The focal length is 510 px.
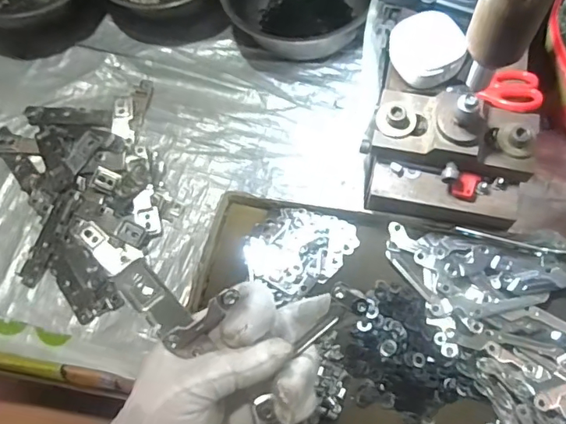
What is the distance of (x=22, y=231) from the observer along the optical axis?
19.64 inches

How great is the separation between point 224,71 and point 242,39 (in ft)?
0.136

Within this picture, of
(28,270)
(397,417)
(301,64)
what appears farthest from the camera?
(301,64)

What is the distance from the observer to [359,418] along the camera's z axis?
346 millimetres

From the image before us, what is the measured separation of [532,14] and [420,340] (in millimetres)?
227

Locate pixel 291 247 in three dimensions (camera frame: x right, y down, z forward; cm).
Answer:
(0.9, 2.8, 39.4)

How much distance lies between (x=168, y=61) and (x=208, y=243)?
0.250 metres

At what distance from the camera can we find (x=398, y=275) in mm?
381

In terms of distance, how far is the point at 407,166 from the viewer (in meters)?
0.374

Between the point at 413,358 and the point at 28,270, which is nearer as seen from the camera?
the point at 413,358

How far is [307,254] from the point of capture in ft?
1.288

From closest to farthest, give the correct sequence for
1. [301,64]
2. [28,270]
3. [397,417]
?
[397,417], [28,270], [301,64]

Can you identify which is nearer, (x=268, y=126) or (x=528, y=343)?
(x=528, y=343)

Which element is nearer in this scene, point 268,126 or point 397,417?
point 397,417

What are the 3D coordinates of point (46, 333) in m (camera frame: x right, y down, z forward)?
(-0.195, 0.103, 0.448)

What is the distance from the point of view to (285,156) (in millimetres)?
514

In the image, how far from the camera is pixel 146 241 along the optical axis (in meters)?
0.484

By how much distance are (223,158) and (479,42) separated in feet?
0.991

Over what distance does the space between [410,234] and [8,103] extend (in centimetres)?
43.5

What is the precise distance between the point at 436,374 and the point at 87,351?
0.962 feet

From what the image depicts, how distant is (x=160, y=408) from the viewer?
10.09 inches

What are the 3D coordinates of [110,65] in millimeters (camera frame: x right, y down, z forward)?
(-177, -153, 563)

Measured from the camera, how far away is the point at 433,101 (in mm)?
377
